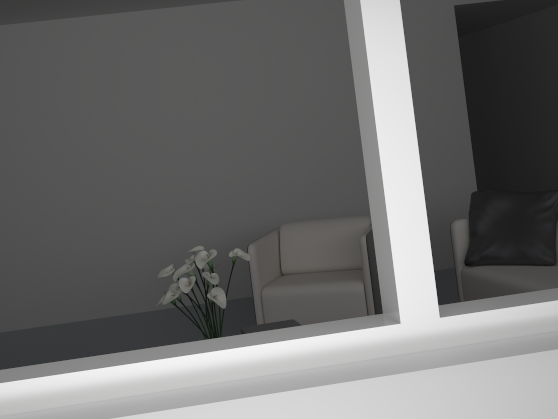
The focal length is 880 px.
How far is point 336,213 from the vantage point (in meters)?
7.63

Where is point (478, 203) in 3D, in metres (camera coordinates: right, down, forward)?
(1.24, -0.05, 5.65)

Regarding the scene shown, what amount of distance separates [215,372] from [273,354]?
4.6 inches

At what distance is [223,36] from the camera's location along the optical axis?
24.1 ft

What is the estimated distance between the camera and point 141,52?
722 centimetres

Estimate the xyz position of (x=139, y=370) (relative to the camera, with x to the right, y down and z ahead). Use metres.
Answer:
(-0.26, 0.30, 1.68)

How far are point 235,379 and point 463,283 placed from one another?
4.11 m

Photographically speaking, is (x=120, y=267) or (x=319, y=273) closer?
(x=319, y=273)

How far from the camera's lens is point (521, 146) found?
10.0 m

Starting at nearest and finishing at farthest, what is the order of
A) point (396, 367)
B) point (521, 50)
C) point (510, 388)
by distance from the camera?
1. point (396, 367)
2. point (510, 388)
3. point (521, 50)

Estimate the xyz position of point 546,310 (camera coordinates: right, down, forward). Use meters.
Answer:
(0.53, 0.20, 1.84)

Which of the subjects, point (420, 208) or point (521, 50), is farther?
point (521, 50)

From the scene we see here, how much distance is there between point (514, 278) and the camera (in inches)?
200

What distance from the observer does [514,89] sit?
9.94m

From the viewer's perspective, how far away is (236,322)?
6543 mm

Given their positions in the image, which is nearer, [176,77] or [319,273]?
[319,273]

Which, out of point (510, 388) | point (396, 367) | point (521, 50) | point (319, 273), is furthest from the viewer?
point (521, 50)

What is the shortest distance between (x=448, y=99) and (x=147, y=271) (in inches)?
118

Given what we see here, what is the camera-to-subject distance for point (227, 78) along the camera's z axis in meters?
7.37

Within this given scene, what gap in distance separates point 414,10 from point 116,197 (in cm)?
303

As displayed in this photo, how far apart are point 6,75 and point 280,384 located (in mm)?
5969

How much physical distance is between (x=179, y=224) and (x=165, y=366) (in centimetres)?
571

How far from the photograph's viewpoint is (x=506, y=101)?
10.2 m
